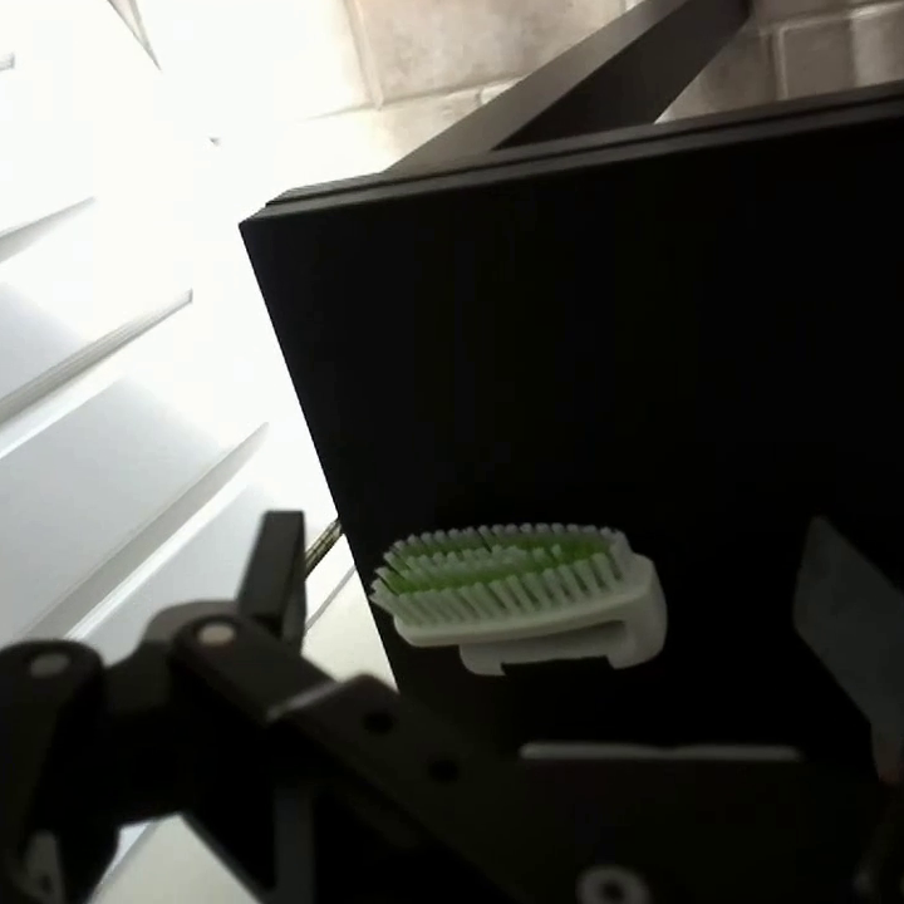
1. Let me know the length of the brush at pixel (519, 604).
~103 millimeters
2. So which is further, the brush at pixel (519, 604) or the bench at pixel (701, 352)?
the brush
